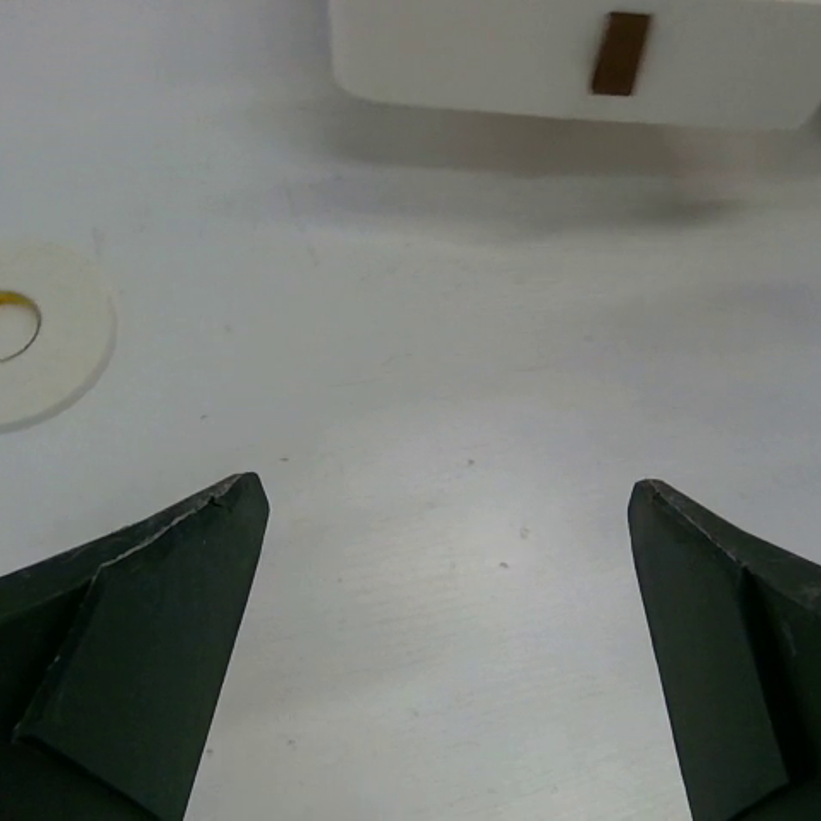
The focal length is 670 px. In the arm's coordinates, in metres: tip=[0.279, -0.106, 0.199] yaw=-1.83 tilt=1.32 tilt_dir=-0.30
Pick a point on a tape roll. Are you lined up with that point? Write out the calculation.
Tape roll: at (2, 334)
Going straight down, the gripper lands at: (399, 615)
Error right in the picture ≈ -0.211 m
Error up in the picture ≈ 0.133 m
Picture right, in the arm's axes = (cos(yaw), sin(yaw)) = (cos(-1.83), sin(-1.83)) = (-0.256, -0.967)
Picture up, in the arm's axes = (-sin(yaw), cos(yaw)) = (0.967, -0.256)
Move = error right × picture right + error up × picture up = -0.211 × (-0.256, -0.967) + 0.133 × (0.967, -0.256) = (0.183, 0.170) m
Goal = tip + move = (0.279, -0.106) + (0.183, 0.170) = (0.462, 0.064) m
Length of the move = √(0.183² + 0.170²) = 0.250 m
Lined up (within 0.02 m)? 0.250 ≥ 0.02, so no
